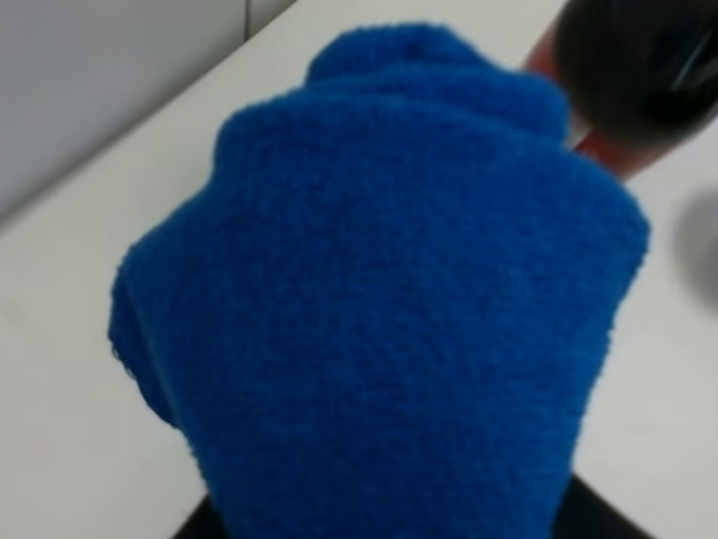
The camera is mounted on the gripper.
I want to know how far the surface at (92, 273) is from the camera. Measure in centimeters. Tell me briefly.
From where the picture was taken, the surface at (92, 273) is about 34.8 cm away.

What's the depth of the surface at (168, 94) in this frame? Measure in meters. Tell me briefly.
The range from the camera to the surface at (168, 94) is 0.394 m.

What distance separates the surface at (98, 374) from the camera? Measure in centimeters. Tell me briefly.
From where the picture was taken, the surface at (98, 374) is about 33.7 cm away.

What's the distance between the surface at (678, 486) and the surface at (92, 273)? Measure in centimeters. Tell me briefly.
From the surface at (678, 486) to the surface at (92, 273) it is 30.6 cm.

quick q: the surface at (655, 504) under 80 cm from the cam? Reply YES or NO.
YES

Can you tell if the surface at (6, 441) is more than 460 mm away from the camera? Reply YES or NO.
NO

